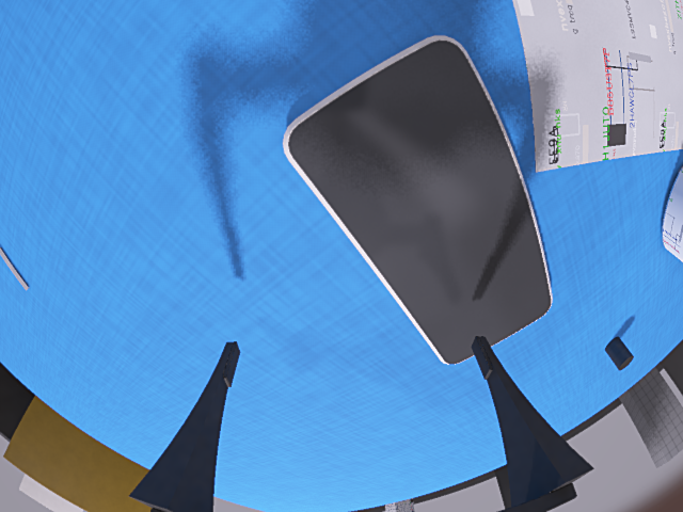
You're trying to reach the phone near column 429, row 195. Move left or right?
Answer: right
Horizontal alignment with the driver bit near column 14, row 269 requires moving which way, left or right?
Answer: The driver bit near column 14, row 269? left.
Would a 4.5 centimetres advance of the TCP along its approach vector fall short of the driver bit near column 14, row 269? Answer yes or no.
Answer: No.
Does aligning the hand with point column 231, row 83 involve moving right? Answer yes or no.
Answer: No.
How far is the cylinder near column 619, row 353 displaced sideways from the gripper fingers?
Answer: About 22.4 centimetres right, I think.
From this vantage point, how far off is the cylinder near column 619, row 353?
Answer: Looks like 16.2 centimetres.
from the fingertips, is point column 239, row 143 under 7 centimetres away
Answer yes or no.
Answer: No.
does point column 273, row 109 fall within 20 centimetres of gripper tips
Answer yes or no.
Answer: Yes.
